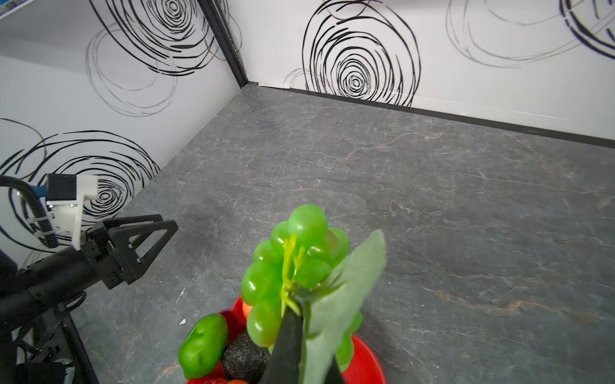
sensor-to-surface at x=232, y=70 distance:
760 mm
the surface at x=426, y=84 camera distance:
472 mm
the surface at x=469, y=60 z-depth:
401 mm
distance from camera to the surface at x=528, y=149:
370 mm
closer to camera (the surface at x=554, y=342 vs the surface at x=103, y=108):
the surface at x=554, y=342
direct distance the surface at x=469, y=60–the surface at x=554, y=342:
418 mm
